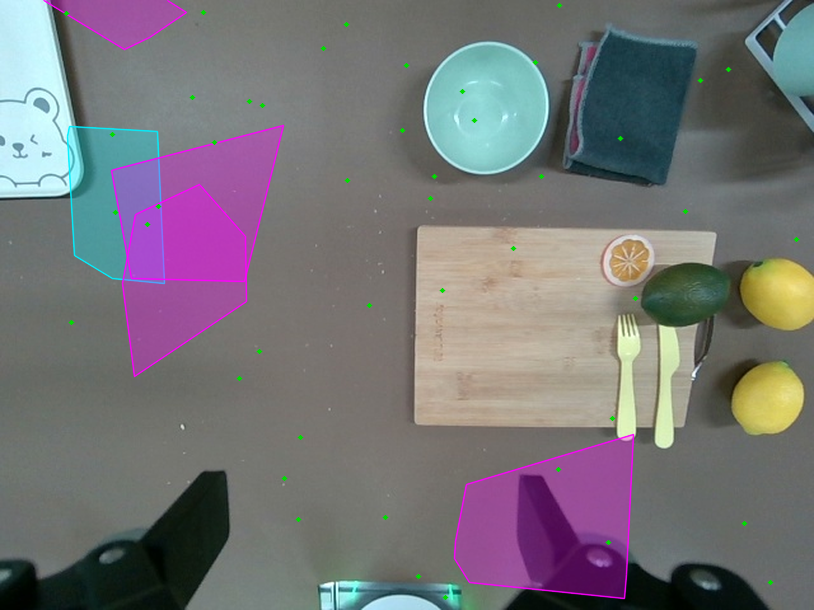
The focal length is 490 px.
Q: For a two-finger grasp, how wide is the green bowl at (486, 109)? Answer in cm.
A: 12.1
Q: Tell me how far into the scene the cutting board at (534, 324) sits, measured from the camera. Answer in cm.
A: 56.0
